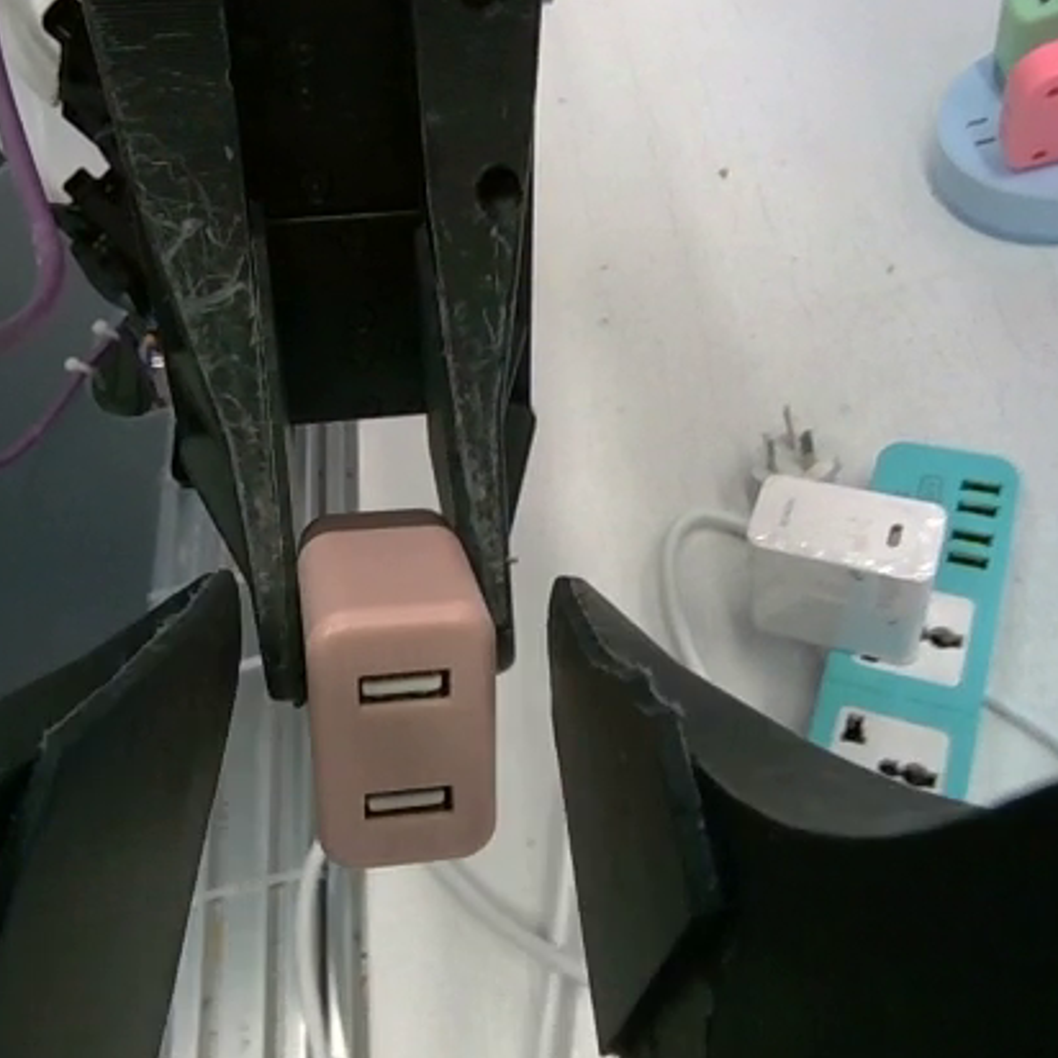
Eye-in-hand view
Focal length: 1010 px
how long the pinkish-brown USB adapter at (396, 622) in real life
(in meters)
About 0.053 m, I think.
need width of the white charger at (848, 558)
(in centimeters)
About 5.1 cm, judging by the image.
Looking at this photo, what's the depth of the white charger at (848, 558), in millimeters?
Depth: 301 mm.
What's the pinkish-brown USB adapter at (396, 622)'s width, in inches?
That'd be about 1.0 in.
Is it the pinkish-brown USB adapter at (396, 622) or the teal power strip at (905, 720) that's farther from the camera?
The teal power strip lies farther out.
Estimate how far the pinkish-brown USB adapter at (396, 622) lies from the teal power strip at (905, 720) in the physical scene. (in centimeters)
About 25.4 cm, straight-line.
